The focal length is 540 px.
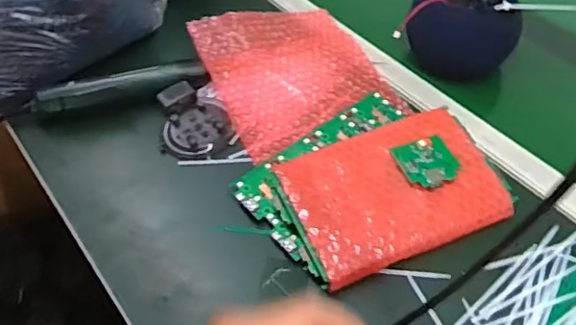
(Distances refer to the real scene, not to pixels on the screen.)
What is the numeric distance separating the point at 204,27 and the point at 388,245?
0.366 m

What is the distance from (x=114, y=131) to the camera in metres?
0.764

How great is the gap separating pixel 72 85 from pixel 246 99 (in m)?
0.206

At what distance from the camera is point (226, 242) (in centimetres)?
57.9

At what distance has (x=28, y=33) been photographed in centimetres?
64.5

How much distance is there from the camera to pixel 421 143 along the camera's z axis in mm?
549

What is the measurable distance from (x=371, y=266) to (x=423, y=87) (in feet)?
0.882

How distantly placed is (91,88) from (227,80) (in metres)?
0.161

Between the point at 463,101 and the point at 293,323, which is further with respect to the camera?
the point at 463,101

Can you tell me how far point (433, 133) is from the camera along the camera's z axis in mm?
565

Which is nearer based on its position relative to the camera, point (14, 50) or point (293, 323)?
point (293, 323)

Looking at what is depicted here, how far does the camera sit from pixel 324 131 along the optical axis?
61.2 centimetres

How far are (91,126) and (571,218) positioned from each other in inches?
23.54

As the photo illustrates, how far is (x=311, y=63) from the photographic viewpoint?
0.683m

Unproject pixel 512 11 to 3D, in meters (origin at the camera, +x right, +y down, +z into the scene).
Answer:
(0.259, -0.175, 0.629)

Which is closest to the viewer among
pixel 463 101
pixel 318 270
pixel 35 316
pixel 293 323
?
pixel 293 323

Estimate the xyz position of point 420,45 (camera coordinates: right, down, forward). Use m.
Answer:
(0.173, -0.153, 0.712)

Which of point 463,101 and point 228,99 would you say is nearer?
point 228,99

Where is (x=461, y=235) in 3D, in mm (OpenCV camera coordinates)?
(164, 68, 514)

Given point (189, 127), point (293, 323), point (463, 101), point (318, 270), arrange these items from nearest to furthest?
point (293, 323)
point (318, 270)
point (189, 127)
point (463, 101)

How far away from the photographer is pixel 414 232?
503mm

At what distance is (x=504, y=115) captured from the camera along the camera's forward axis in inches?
28.55

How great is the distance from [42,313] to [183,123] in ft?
1.941
